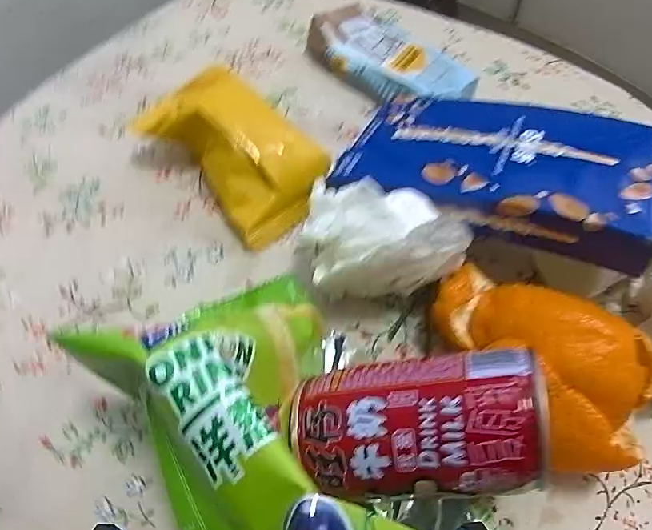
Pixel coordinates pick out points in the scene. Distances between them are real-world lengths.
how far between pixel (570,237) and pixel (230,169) about 167 millimetres
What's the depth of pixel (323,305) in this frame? about 239 millimetres
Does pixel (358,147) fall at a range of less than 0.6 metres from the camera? yes
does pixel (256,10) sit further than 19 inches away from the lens no
